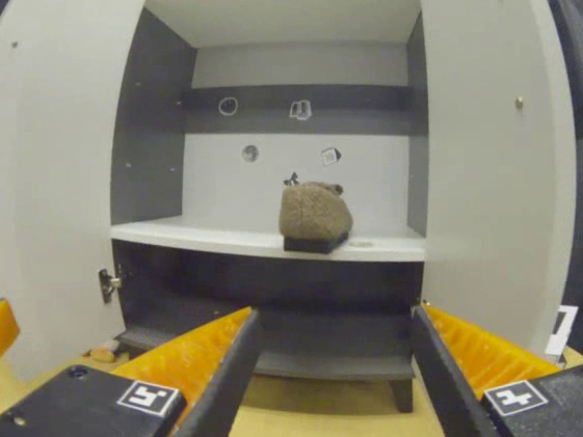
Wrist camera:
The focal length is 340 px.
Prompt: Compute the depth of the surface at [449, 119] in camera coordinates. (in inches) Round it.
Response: 12 inches

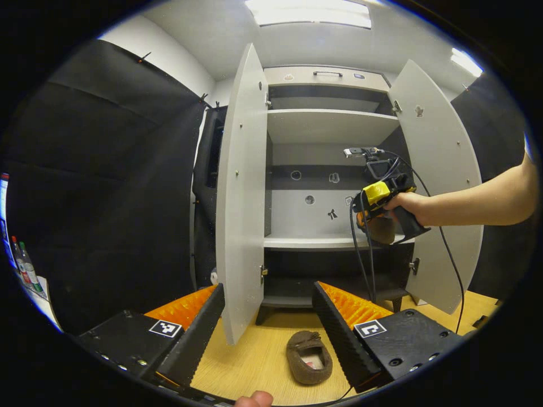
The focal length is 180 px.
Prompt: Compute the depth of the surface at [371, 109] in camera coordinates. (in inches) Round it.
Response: 24 inches

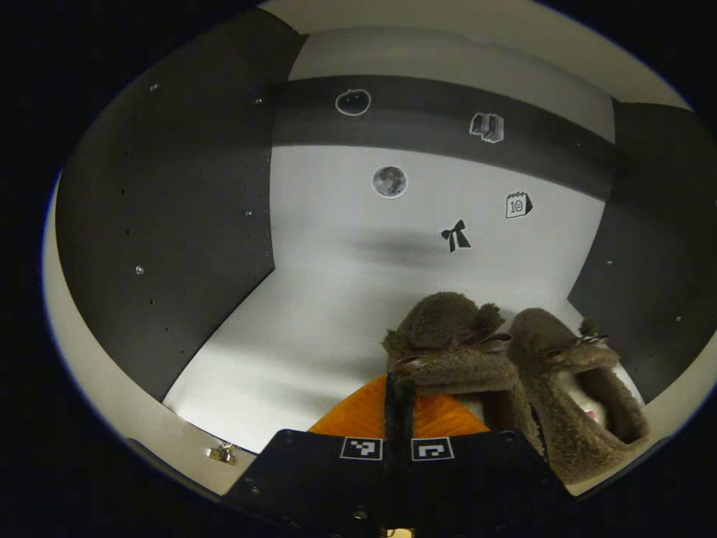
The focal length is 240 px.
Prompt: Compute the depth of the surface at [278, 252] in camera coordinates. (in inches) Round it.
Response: 14 inches

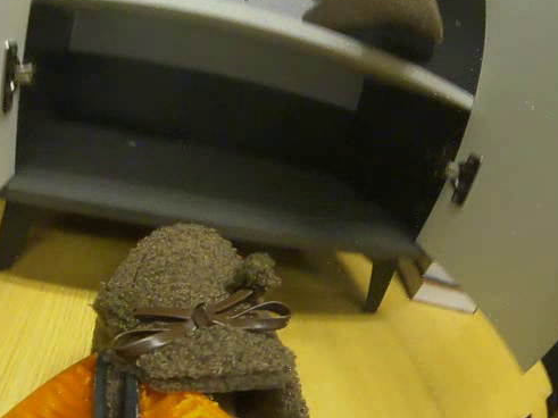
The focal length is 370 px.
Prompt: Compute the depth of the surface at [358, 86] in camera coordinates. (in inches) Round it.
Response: 22 inches

